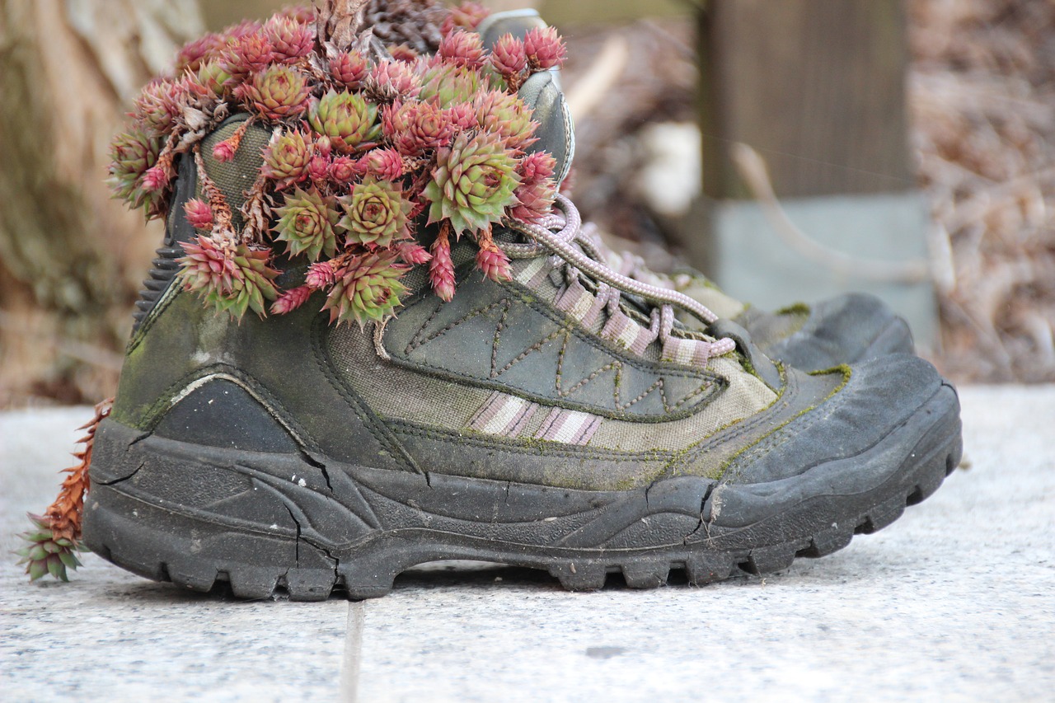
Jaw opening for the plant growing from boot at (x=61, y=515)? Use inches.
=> 0.7 inches
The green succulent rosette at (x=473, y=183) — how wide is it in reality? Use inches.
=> 1.3 inches
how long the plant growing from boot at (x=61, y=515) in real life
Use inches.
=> 2.6 inches
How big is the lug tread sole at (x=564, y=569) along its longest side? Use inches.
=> 11.1 inches
